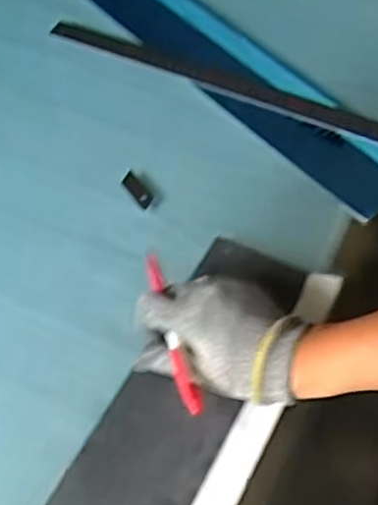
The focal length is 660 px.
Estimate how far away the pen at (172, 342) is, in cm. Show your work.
Opposite edges: (146, 257), (197, 416)
Real size across the line of sight ≈ 12.4 cm
Size in the image = sqrt((197 - 146)^2 + (416 - 257)^2) = 167 px
Distance from the camera = focal length * real size / size in the image = 660 * 12.4 / 167 = 49.0 cm
